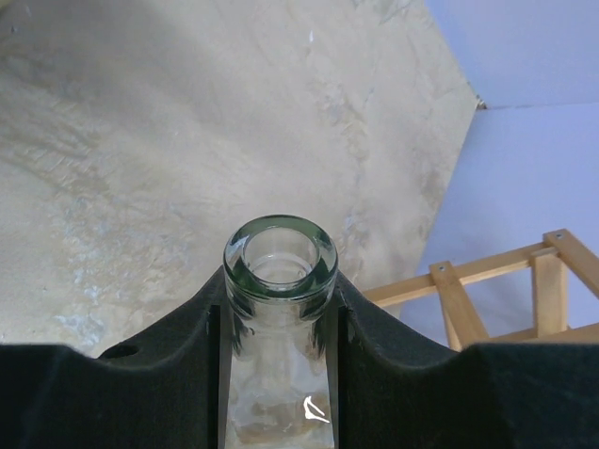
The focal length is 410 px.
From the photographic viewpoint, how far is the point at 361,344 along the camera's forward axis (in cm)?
8.0

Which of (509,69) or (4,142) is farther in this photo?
(509,69)

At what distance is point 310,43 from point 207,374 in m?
0.31

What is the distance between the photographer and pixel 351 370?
90mm

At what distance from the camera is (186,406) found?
6.9 centimetres

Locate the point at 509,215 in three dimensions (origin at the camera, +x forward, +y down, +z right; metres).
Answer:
(0.509, -0.011, 0.258)

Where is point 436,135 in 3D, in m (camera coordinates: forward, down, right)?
(0.497, -0.107, 0.164)

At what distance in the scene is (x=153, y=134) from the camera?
26.2 centimetres

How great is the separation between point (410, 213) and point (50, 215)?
37.3cm

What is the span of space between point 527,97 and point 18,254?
1.889ft

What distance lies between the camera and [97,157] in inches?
9.45

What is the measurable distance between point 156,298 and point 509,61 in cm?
46.7

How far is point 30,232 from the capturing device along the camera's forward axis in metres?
0.22

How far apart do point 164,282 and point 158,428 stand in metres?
0.23

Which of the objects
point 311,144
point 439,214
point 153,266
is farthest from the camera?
point 439,214

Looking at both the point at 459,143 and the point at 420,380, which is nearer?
the point at 420,380

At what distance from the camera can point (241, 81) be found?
30.2 cm

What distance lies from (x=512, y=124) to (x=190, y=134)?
0.46m

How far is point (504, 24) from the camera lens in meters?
0.44

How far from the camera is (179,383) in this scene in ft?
0.21

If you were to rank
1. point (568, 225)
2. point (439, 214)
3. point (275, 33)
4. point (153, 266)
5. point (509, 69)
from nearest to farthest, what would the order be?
point (153, 266) → point (275, 33) → point (568, 225) → point (509, 69) → point (439, 214)

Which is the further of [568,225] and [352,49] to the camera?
[568,225]

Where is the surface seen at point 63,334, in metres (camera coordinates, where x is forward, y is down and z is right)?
(0.240, 0.067, -0.143)
